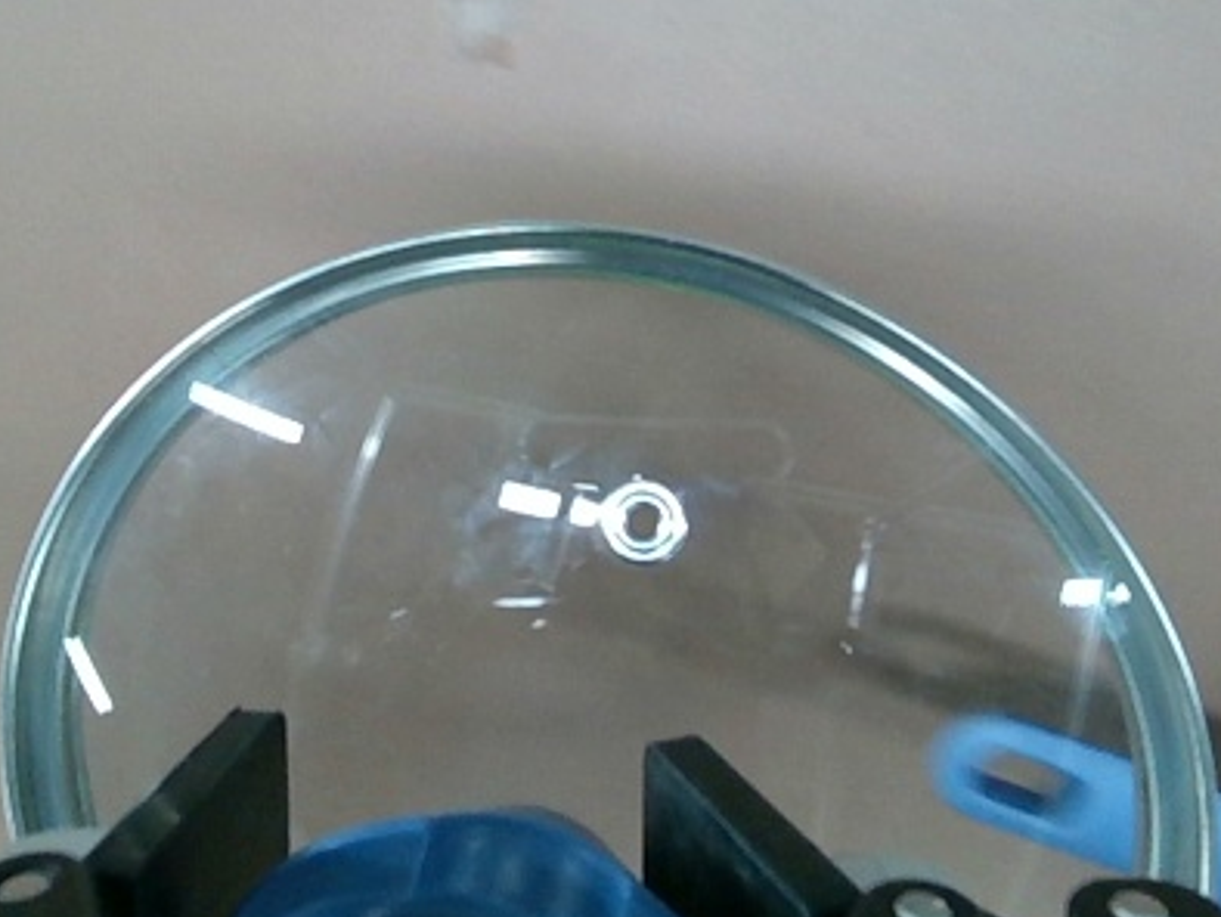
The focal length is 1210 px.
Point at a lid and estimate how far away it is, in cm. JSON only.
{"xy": [457, 559], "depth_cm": 47.4}
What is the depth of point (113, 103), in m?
0.40
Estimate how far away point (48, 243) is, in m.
0.41
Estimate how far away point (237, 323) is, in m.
0.28
